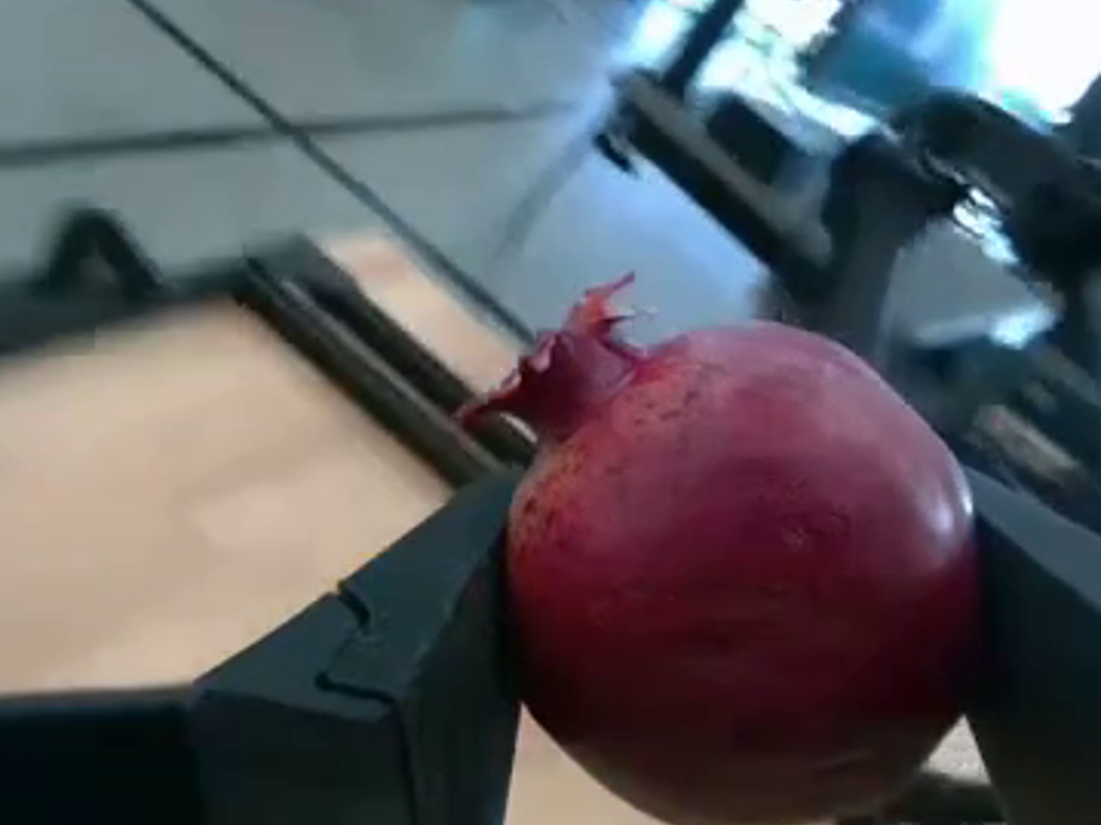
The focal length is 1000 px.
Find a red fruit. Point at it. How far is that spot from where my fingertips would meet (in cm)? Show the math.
Where the fingertips would meet: pixel (735, 502), depth: about 11.0 cm
Red fruit: pixel (740, 535), depth: about 8.1 cm
Ahead = object depth - fingertip depth = 8.1 - 11.0 = -2.9 cm
Right of the fingertips: about -0.2 cm
Down from the fingertips: about -0.2 cm
Distance = sqrt(ahead^2 + right^2 + down^2) = sqrt((-2.9)^2 + (-0.2)^2 + (-0.2)^2) = 2.9 cm
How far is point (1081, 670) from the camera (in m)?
0.077
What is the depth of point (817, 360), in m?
0.093
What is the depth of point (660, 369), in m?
0.091
